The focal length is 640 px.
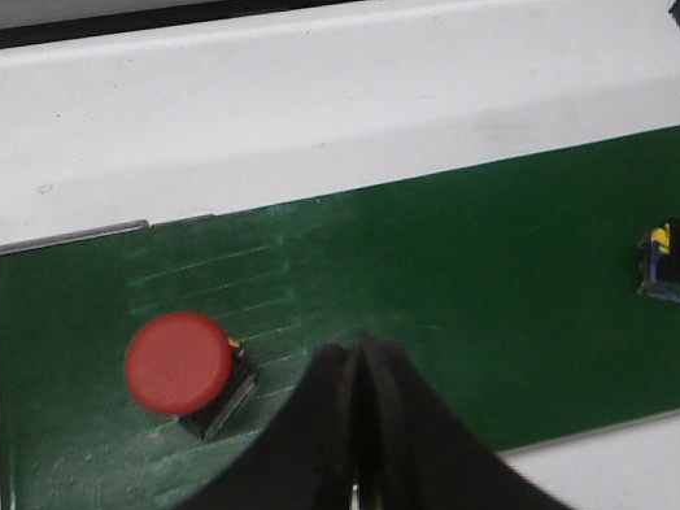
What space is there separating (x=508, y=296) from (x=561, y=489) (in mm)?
122

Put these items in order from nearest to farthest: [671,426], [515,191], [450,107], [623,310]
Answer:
[623,310]
[515,191]
[671,426]
[450,107]

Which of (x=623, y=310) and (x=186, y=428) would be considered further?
(x=623, y=310)

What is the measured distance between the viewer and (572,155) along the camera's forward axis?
0.35 m

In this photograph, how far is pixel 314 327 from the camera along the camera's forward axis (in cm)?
31.8

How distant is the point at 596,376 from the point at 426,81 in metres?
0.24

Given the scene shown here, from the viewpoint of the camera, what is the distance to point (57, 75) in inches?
17.59

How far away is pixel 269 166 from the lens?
42.5 cm

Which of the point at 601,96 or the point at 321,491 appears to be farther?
the point at 601,96

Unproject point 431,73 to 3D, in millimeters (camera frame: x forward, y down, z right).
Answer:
(456, -130, 66)

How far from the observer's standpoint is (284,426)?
0.08m

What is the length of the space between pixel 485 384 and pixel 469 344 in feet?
0.07

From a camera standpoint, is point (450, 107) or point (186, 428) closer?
point (186, 428)

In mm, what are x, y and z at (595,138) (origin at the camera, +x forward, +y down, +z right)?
(443, -81, 178)

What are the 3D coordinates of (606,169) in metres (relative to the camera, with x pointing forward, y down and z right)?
(0.351, -0.047, 0.147)

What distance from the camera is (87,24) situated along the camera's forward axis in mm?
457

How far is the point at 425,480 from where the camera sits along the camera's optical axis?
0.07m

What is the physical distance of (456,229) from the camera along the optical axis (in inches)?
13.29

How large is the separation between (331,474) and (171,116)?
40.2 centimetres

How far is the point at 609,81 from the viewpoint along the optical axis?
17.97 inches

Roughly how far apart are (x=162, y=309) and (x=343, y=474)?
263 millimetres

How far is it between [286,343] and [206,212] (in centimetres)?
13.3

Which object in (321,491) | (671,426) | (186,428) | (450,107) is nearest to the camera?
(321,491)
